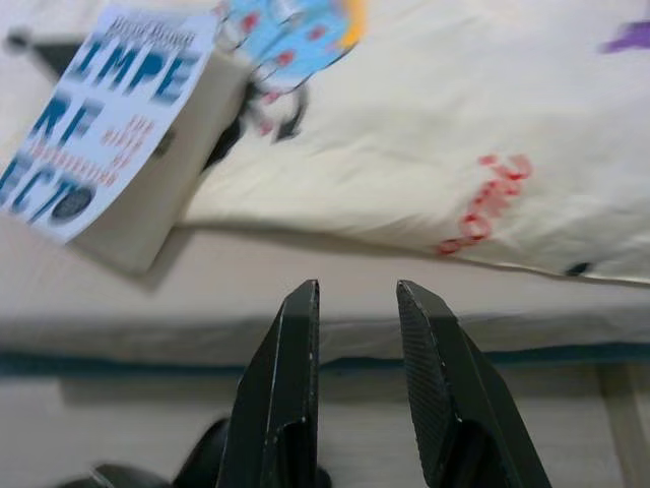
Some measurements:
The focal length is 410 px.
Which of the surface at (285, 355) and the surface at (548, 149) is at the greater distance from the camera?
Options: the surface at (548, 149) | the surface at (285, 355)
the surface at (548, 149)
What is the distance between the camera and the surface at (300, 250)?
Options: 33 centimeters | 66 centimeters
33 centimeters
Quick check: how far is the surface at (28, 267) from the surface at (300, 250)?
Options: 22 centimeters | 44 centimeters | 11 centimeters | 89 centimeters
22 centimeters
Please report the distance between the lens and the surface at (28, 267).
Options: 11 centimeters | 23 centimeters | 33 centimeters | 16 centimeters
33 centimeters
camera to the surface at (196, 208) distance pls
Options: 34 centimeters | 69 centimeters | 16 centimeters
34 centimeters
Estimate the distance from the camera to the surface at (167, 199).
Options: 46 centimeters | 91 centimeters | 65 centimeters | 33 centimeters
33 centimeters
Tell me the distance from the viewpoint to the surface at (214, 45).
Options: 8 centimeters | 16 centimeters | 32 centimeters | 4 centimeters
32 centimeters
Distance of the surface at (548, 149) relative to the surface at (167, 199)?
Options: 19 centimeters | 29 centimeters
29 centimeters
